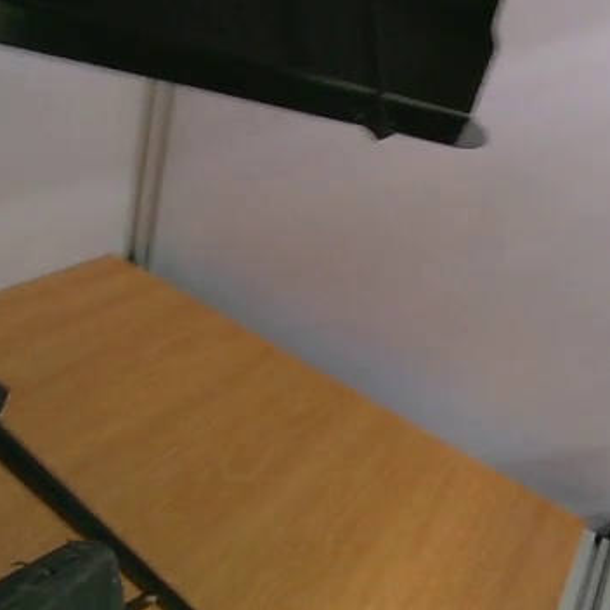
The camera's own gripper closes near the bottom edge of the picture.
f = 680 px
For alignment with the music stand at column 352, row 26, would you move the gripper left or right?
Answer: Left.
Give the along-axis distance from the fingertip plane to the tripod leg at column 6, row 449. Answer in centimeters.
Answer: Around 17.8 cm.
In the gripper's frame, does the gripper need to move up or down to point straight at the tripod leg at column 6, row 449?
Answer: Down.
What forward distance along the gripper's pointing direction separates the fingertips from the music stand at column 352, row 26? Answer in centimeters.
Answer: Around 16.9 cm.
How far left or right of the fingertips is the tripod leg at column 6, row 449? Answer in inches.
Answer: 7.3 in to the left.
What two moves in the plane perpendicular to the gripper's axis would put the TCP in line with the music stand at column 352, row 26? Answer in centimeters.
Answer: 2.1 cm to the left, then 6.8 cm up.
